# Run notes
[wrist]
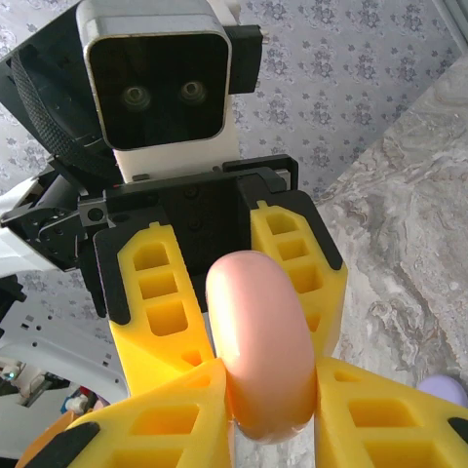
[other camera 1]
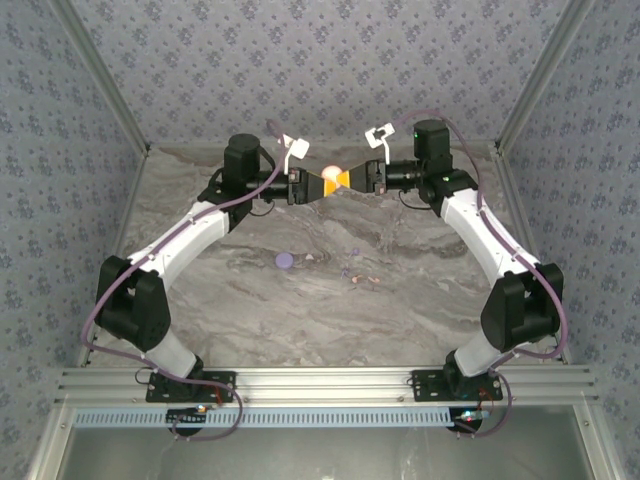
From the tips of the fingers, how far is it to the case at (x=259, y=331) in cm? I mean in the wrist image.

2.3 cm

